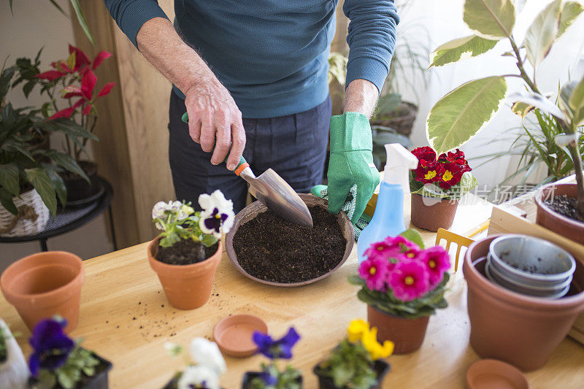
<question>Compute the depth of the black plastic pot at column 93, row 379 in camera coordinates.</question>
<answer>0.787 m</answer>
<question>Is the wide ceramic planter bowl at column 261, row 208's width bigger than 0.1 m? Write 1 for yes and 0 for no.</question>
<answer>1</answer>
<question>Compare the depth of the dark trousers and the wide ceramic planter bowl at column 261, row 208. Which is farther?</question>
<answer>The dark trousers</answer>
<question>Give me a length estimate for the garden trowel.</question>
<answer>0.320 m</answer>
